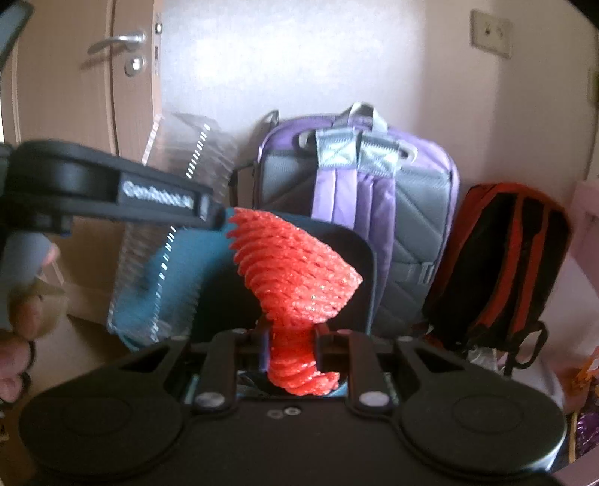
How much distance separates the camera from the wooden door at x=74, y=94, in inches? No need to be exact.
It's 19 inches away.

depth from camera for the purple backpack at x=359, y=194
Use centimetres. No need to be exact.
The depth is 34 centimetres.

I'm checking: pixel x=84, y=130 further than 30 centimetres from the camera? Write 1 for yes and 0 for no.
1

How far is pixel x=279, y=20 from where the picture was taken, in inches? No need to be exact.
Depth: 16 inches.

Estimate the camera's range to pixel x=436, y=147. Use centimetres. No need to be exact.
30 centimetres, roughly.

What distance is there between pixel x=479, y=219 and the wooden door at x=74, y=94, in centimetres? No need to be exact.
approx 97 centimetres

